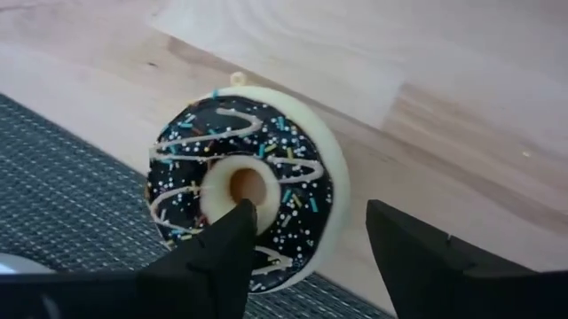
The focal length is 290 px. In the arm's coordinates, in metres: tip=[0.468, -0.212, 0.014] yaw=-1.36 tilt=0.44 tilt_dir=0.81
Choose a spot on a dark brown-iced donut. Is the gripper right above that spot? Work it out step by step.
Dark brown-iced donut: at (297, 191)
Spot straight below the gripper: (314, 210)
Offset right in the picture ≈ -0.003 m
Offset up in the picture ≈ 0.008 m
Picture right, in the arm's axes = (cos(yaw), sin(yaw)) = (cos(-1.36), sin(-1.36)) = (0.209, -0.978)
Picture up, in the arm's axes = (-sin(yaw), cos(yaw)) = (0.978, 0.209)
Move = offset right × picture right + offset up × picture up = -0.003 × (0.209, -0.978) + 0.008 × (0.978, 0.209) = (0.007, 0.005) m
Goal = tip + move = (0.468, -0.212) + (0.007, 0.005) = (0.475, -0.207) m
Length of the move = √(0.007² + 0.005²) = 0.009 m
Lined up (within 0.02 m)? 0.009 < 0.02, so yes
